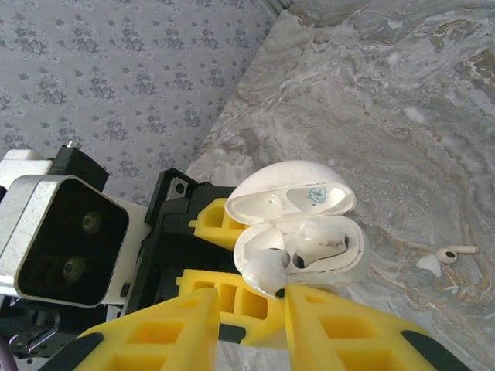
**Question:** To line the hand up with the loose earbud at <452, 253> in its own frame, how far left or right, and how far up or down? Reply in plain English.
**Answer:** Aligning the claw with the loose earbud at <452, 253> in the tool frame takes 17.8 centimetres right and 9.3 centimetres down.

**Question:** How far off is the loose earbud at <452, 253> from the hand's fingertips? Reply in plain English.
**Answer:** The loose earbud at <452, 253> lies roughly 24.5 centimetres from the fingertips.

